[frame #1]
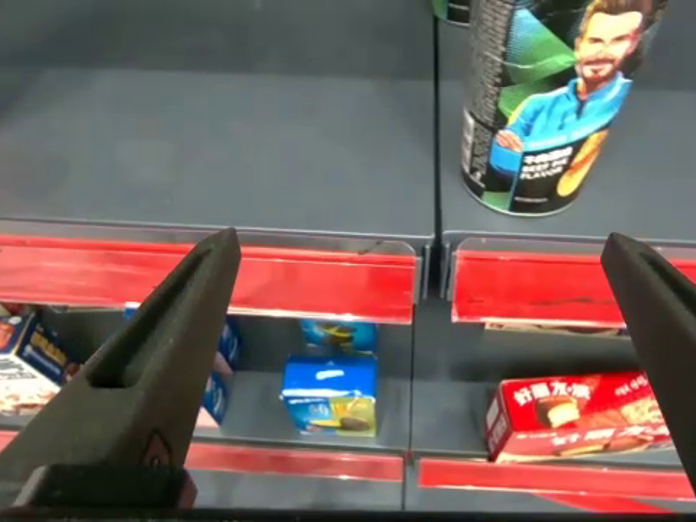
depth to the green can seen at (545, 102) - 187 millimetres.
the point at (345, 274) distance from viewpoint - 245 millimetres.
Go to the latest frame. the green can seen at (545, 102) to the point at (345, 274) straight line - 123 millimetres.
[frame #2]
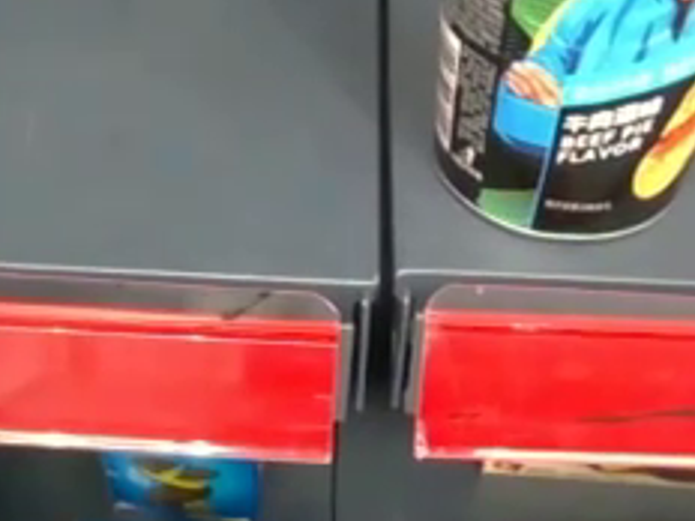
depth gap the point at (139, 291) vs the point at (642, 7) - 37 millimetres.
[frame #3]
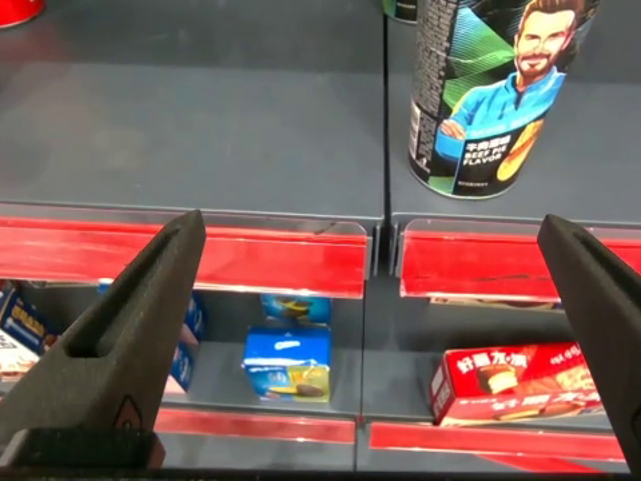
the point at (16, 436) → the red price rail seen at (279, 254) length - 185 millimetres.
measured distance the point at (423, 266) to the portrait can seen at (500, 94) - 97 millimetres.
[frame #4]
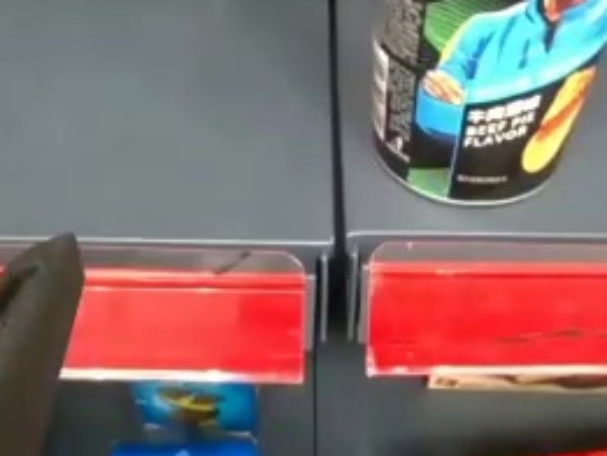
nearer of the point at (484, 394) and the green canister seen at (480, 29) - The green canister seen at (480, 29).
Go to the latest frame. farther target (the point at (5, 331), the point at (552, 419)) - The point at (552, 419).
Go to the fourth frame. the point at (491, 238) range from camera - 243 millimetres.
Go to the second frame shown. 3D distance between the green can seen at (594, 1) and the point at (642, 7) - 10 millimetres.
